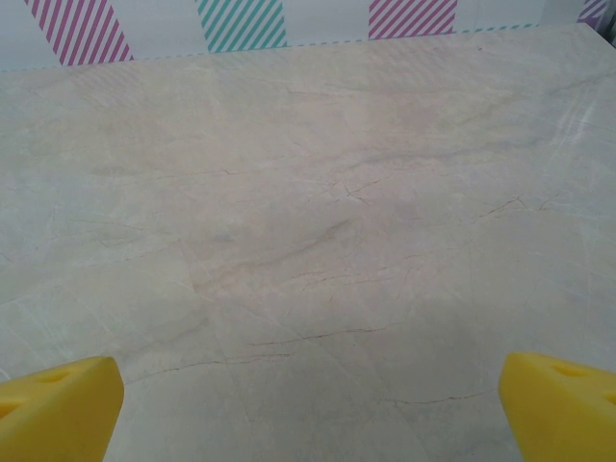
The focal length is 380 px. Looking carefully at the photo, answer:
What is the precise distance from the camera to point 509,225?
0.691 feet

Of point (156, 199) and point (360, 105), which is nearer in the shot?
point (156, 199)

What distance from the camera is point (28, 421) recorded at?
66mm

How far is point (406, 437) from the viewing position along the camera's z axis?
0.15 metres

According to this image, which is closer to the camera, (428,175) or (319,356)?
(319,356)

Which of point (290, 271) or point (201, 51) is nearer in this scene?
point (290, 271)

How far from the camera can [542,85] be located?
30.0 cm

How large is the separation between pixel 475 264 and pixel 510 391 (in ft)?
0.38

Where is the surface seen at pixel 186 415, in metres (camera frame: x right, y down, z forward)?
(-0.050, 0.078, 0.161)

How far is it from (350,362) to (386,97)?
0.733 feet

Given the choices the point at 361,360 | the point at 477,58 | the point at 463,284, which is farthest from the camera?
the point at 477,58

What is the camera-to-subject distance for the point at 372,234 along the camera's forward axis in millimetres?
216

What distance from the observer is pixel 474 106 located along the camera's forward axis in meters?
0.29

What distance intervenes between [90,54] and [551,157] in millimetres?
460

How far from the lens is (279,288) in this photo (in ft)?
0.65

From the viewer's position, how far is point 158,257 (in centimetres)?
21.9

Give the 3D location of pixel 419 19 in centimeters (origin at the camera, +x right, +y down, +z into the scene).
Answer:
(12.0, -22.0, 38.8)

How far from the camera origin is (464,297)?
18.5 cm

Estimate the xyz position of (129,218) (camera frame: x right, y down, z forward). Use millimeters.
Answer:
(-112, -9, 243)

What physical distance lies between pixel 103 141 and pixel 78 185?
0.05 metres

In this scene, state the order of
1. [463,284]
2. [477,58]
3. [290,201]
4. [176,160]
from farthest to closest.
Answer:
[477,58], [176,160], [290,201], [463,284]

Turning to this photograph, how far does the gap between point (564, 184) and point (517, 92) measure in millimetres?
107

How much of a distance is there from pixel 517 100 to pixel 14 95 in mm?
460
